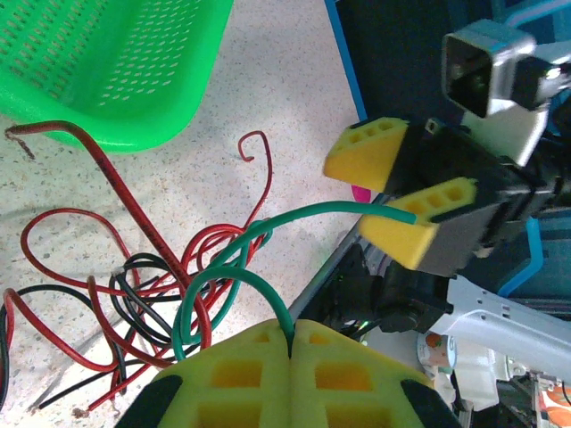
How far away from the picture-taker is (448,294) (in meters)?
0.401

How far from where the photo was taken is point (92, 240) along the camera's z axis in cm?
24.9

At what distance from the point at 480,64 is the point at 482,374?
796mm

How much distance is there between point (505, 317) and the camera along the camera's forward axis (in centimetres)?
38.9

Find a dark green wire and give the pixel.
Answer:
(268,227)

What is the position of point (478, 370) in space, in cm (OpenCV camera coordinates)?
(42.8, 34.8, 76.2)

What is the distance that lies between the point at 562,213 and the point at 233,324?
0.595 m

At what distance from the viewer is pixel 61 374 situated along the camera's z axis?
0.224 meters

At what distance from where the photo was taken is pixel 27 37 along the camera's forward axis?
225 mm

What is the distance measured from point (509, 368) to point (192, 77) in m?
1.385

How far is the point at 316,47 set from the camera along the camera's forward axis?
539mm

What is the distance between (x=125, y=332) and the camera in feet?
0.854

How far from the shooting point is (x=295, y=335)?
0.080 meters

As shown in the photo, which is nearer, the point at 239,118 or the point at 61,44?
the point at 61,44

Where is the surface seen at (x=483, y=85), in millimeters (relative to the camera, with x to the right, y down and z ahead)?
(107, -70, 186)

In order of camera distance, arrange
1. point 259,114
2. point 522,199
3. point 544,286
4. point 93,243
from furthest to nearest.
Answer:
point 544,286
point 259,114
point 93,243
point 522,199

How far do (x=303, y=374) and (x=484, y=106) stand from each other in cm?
19.0
